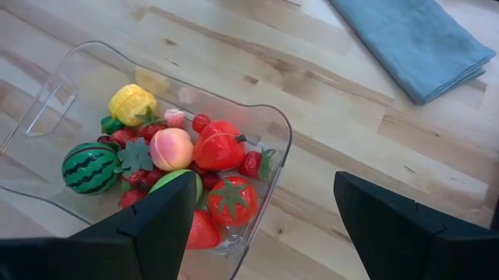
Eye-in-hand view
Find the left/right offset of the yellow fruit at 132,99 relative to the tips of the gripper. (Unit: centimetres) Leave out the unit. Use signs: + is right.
-15.5
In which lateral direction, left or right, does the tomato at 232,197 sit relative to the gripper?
left
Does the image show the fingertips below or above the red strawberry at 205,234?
above
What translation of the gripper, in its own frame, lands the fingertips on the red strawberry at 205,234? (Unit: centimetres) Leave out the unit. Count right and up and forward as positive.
-5.6, -13.2, 12.0
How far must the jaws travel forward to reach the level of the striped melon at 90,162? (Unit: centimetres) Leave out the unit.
15.7
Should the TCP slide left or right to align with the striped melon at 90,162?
left
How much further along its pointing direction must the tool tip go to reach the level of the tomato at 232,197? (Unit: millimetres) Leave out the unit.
134
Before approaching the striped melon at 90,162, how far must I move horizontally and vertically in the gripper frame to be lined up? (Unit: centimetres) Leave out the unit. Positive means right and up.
-18.6, -6.7
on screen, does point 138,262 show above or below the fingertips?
below
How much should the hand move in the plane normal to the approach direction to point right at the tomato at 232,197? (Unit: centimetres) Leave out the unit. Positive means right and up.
-2.7, -9.6
